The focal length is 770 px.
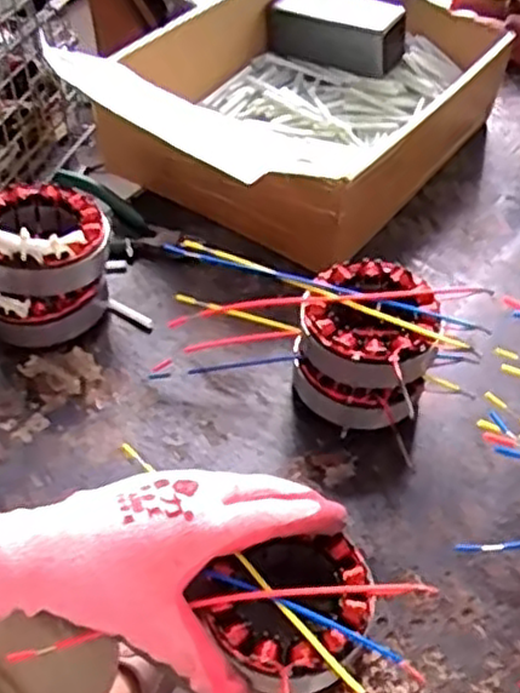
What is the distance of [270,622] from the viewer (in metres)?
0.374

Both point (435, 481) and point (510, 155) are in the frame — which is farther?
point (510, 155)

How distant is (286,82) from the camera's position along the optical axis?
761mm

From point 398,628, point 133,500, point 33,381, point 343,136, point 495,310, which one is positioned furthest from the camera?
point 343,136

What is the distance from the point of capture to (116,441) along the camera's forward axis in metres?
0.484

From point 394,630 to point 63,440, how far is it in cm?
23.2

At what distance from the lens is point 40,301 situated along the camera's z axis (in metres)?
0.505

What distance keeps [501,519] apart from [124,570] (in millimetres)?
232

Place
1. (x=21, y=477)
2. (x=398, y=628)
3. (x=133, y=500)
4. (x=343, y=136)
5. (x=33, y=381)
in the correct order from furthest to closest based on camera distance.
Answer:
1. (x=343, y=136)
2. (x=33, y=381)
3. (x=21, y=477)
4. (x=398, y=628)
5. (x=133, y=500)

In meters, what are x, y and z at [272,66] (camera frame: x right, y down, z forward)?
(0.013, -0.278, 0.767)

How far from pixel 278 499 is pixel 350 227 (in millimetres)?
263

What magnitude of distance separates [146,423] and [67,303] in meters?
0.095

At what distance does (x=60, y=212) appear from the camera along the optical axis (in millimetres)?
534

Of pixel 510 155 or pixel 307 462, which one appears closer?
pixel 307 462

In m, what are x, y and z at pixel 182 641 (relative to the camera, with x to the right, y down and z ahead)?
(-0.036, 0.138, 0.356)

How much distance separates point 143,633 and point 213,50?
54.8 centimetres

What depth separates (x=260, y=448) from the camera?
0.488 m

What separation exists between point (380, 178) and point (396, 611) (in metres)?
0.311

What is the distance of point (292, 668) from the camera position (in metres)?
0.356

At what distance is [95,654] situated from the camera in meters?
0.520

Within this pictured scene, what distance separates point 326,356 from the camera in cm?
45.2

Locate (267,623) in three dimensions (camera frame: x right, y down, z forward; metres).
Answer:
(0.004, 0.137, 0.374)
